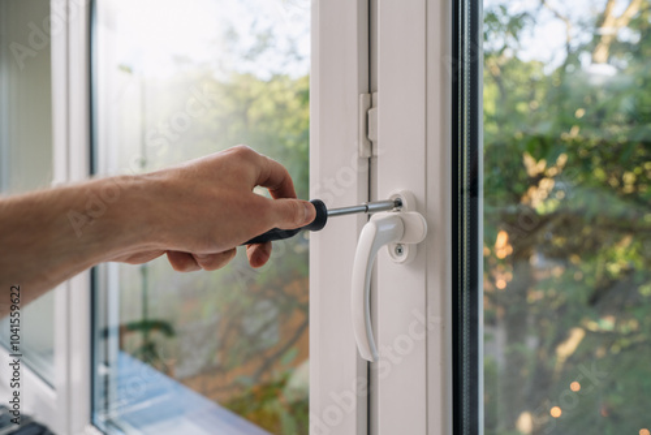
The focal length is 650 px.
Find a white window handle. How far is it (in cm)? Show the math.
Pixel: (365, 262)
Opposite edges: (360, 353), (396, 212)
Span in pixels = √((396 − 360)² + (353 − 212)²) = 146 px
Physical span ≈ 11.8 cm
Distance from the camera = focal length × physical span / span in pixels = 650 × 11.8 / 146 = 52.5 cm
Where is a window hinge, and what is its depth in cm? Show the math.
Pixel: (367, 125)
Opposite edges: (367, 156), (369, 94)
Span in pixels = √((369 − 367)² + (156 − 94)²) = 62 px
Physical span ≈ 5.8 cm
Distance from the camera = focal length × physical span / span in pixels = 650 × 5.8 / 62 = 60.8 cm
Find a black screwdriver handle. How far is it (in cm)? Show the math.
Pixel: (293, 232)
Opposite edges: (242, 244), (327, 212)
Span in pixels = √((327 − 242)² + (244 − 212)²) = 91 px
Physical span ≈ 7.2 cm
Distance from the camera = focal length × physical span / span in pixels = 650 × 7.2 / 91 = 51.4 cm
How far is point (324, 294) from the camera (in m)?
0.643
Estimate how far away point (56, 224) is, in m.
0.469
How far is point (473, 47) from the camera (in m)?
0.542
